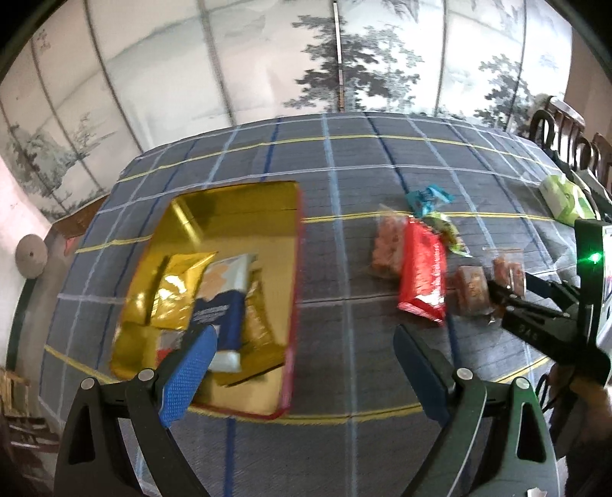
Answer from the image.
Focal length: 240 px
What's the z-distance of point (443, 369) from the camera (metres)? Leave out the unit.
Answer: 0.07
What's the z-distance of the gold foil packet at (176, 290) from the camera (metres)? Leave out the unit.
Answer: 0.22
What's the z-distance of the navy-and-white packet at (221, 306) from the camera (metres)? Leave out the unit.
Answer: 0.19
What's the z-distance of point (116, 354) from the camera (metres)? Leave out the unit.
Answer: 0.16
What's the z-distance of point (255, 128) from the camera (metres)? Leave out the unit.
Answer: 0.47
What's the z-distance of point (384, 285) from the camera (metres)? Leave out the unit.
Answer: 0.22
